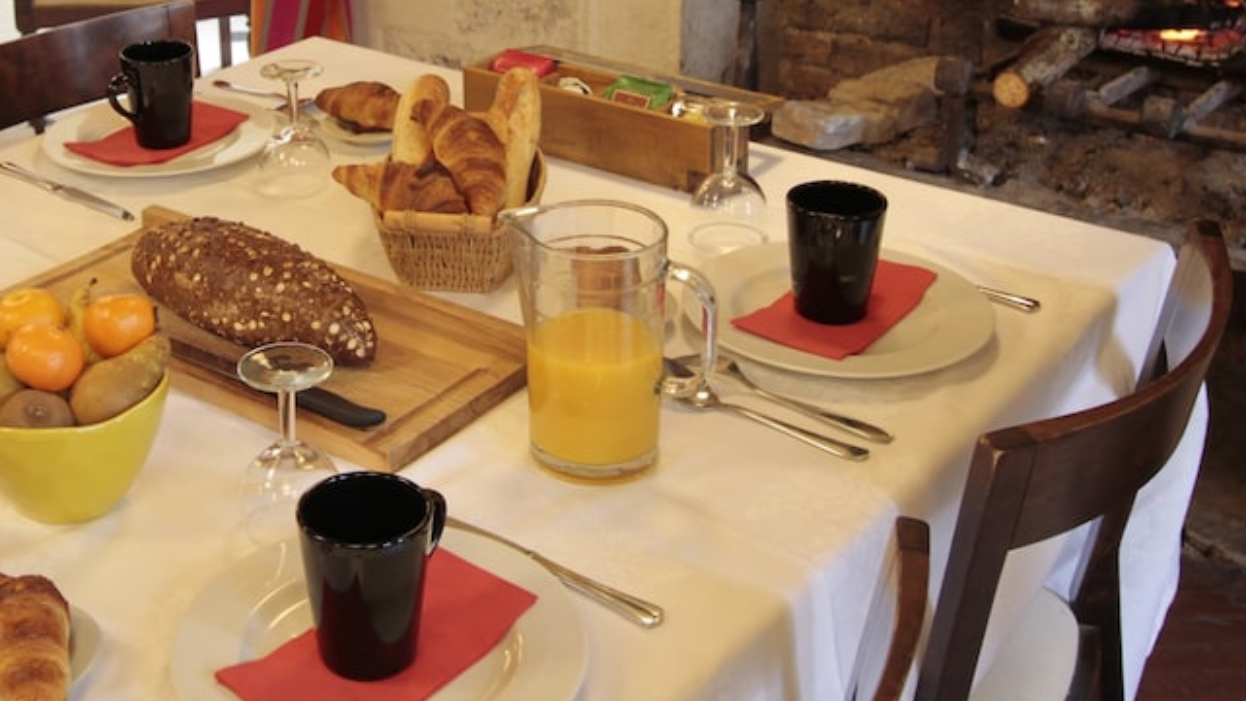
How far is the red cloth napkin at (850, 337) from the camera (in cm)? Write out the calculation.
Edges: (756, 336), (937, 273)
Real size ≈ 15.3 cm
Apparent size = √((937 − 756)² + (336 − 273)²) = 192 px
Focal length ≈ 1760 px
Depth = focal length × real size / apparent size = 1760 × 15.3 / 192 = 140.2 cm
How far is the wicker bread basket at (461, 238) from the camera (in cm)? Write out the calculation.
Edges: (380, 245), (546, 186)
Real size ≈ 14.8 cm
Apparent size = √((546 − 380)² + (245 − 186)²) = 176 px
Depth = focal length × real size / apparent size = 1760 × 14.8 / 176 = 148.0 cm
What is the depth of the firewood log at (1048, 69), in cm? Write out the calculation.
Edges: (996, 104), (1088, 28)
Real size ≈ 19.3 cm
Apparent size = √((1088 − 996)² + (104 − 28)²) = 119 px
Depth = focal length × real size / apparent size = 1760 × 19.3 / 119 = 285.4 cm
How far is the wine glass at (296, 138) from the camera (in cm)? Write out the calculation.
Edges: (296, 59), (290, 198)
Real size ≈ 14.3 cm
Apparent size = √((296 − 290)² + (198 − 59)²) = 139 px
Depth = focal length × real size / apparent size = 1760 × 14.3 / 139 = 181.1 cm
